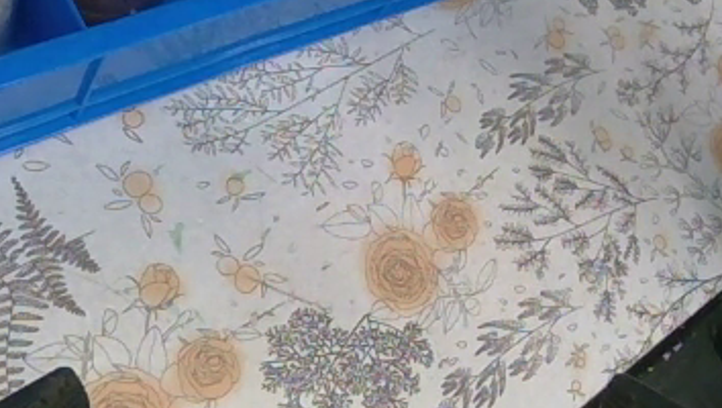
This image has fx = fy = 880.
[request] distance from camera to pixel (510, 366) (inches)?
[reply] 17 in
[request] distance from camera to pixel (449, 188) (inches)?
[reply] 17 in
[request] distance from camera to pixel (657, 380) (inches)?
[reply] 18 in
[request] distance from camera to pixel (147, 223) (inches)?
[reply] 14 in
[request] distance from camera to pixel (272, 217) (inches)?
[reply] 16 in
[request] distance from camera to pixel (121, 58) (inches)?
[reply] 13 in
